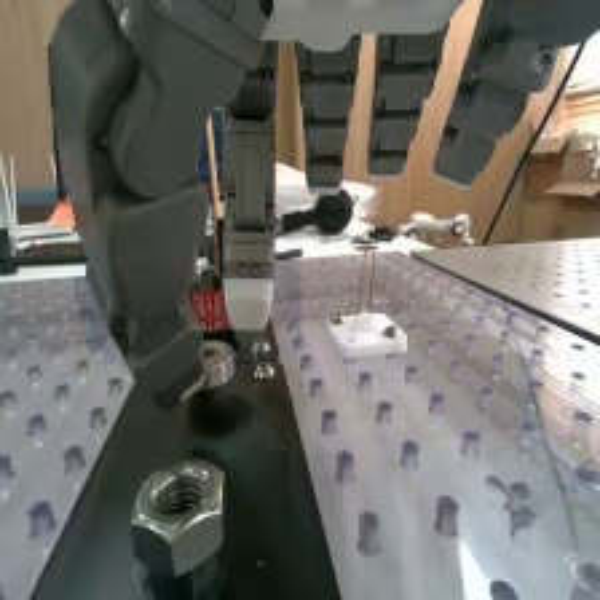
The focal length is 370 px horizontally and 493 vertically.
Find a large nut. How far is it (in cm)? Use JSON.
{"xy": [183, 534], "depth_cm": 7.3}
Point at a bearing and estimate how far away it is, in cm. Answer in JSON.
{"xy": [218, 362], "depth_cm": 14.0}
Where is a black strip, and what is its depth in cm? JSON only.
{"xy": [274, 523], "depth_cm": 9.7}
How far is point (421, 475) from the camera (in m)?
0.12
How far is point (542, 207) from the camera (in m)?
2.77
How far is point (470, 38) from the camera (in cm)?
262.6
